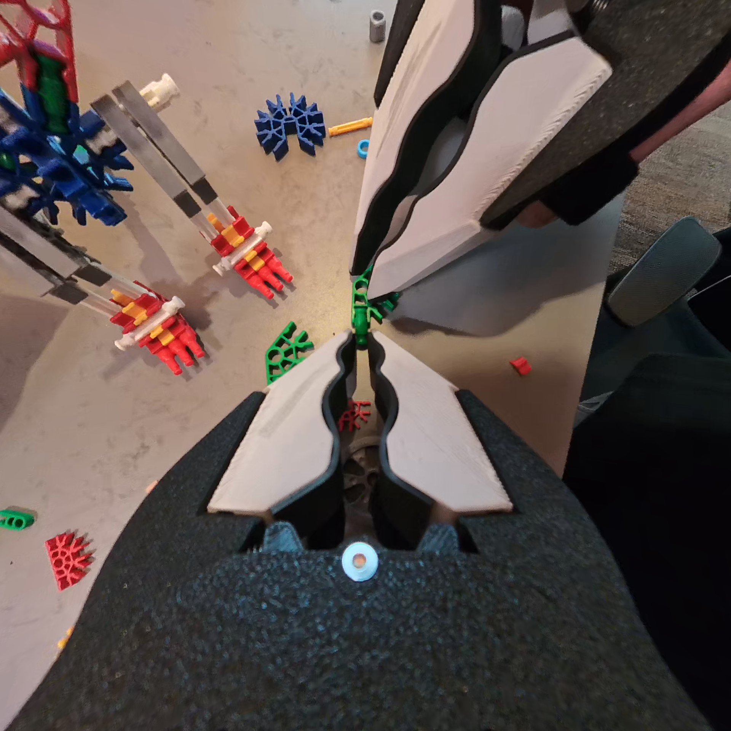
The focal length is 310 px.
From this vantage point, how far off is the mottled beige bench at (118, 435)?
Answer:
Approx. 14.8 centimetres
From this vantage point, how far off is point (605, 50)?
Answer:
Approx. 6.9 centimetres
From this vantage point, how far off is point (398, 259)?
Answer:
Approx. 12.2 centimetres
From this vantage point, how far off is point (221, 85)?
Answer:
Approx. 17.6 centimetres
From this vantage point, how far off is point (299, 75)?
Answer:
Approx. 17.8 centimetres
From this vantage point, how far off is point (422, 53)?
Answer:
Approx. 9.9 centimetres
